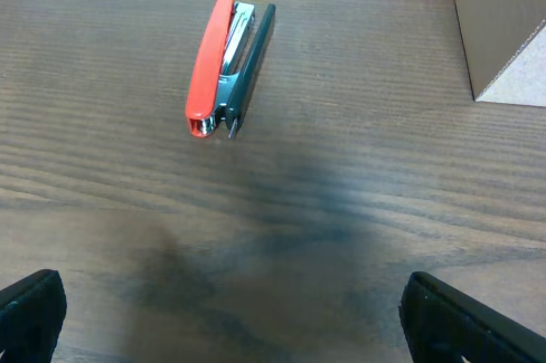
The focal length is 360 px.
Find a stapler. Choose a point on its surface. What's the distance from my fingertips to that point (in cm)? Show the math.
Where the fingertips would meet: at (226, 291), depth ~ 9.5 cm
Stapler: at (220, 84), depth ~ 20.4 cm
Ahead = object depth - fingertip depth = 20.4 - 9.5 = 10.9 cm
Right of the fingertips ~ -0.4 cm
Down from the fingertips ~ -7.8 cm
Straight-line distance = sqrt(ahead**2 + right**2 + down**2) = sqrt(10.9**2 + (-0.4)**2 + (-7.8)**2) = 13.4 cm
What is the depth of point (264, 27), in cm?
23.5
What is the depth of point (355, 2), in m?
0.257
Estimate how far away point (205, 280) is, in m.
0.172
